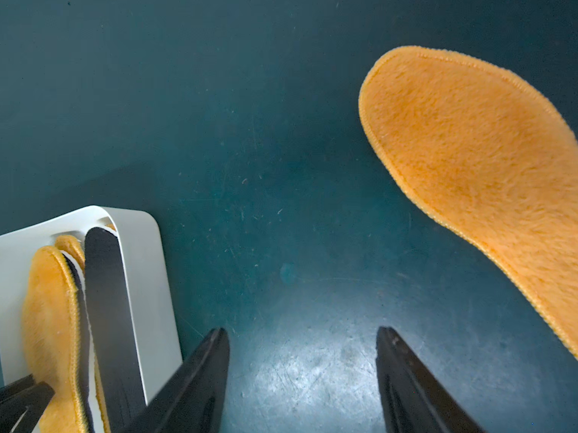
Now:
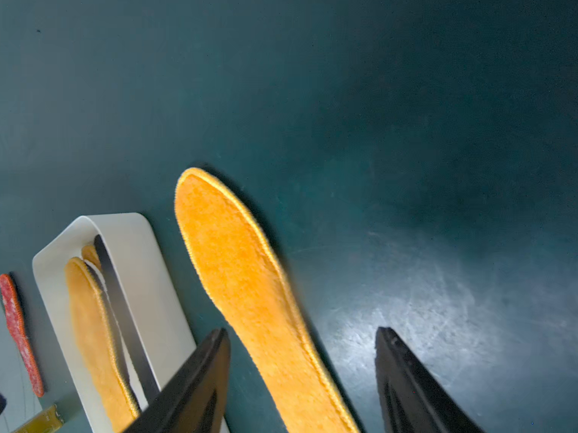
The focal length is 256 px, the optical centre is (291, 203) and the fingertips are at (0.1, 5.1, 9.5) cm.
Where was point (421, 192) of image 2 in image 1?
[449, 247]
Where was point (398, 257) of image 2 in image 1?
[420, 298]
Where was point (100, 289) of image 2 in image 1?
[77, 286]
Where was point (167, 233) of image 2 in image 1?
[171, 240]
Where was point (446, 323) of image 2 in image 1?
[452, 359]
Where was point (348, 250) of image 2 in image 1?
[376, 285]
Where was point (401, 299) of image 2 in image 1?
[417, 335]
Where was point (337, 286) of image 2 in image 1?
[358, 317]
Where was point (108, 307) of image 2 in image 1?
[82, 308]
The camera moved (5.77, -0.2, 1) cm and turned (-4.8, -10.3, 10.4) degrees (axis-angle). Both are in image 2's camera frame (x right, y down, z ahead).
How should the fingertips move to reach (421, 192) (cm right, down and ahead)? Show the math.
Match in image 1: (449, 247)
Lens distortion: small
Without the rotation = (449, 247) rotated by (4.8, 10.3, -10.4) degrees = (524, 192)
Parallax in x = 524 − 421 = 103 px
Pixels from centre = 524 − 291 = 233 px
Depth = (focal length × move right − pixels from centre × move ahead) ÷ parallax = (256 × 5.77 − 233 × 1) ÷ 103 = (1477.12 − 233) ÷ 103 = 1244.12 ÷ 103 = 12.1 cm
Right of the camera = (x − centre x) × depth ÷ focal length = (421 − 291) × 12.1 ÷ 256 = 6.1 cm
Down from the camera = (y − centre y) × depth ÷ focal length = (192 − 203) × 12.1 ÷ 256 = -0.5 cm
Offset = (right, down, depth) − fingertips = (6.1, -0.5, 12.1) − (0.1, 5.1, 9.5) = (6.0, -5.6, 2.6) cm
Between the fingers? no
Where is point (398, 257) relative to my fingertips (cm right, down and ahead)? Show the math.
Match in image 1: (420, 298)
Lens distortion: small
Without the rotation = (420, 298) rotated by (4.8, 10.3, -10.4) degrees = (495, 253)
Parallax in x = 495 − 398 = 97 px
Pixels from centre = 495 − 291 = 204 px
Depth = (focal length × move right − pixels from centre × move ahead) ÷ parallax = (256 × 5.77 − 204 × 1) ÷ 97 = (1477.12 − 204) ÷ 97 = 1273.12 ÷ 97 = 13.1 cm
Right of the camera ≈ 5.5 cm
Down from the camera ≈ 2.6 cm
Offset = (right, down, depth) − fingertips = (5.5, 2.6, 13.1) − (0.1, 5.1, 9.5) = (5.4, -2.5, 3.6) cm
Between the fingers? no
